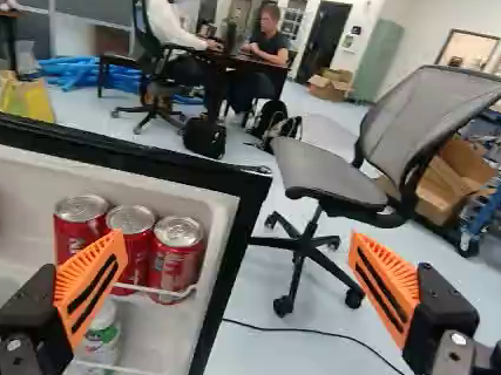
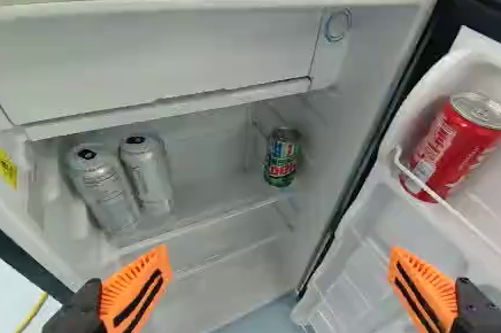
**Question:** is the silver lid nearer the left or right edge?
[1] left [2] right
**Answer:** 2

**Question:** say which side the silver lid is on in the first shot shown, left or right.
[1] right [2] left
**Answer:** 2

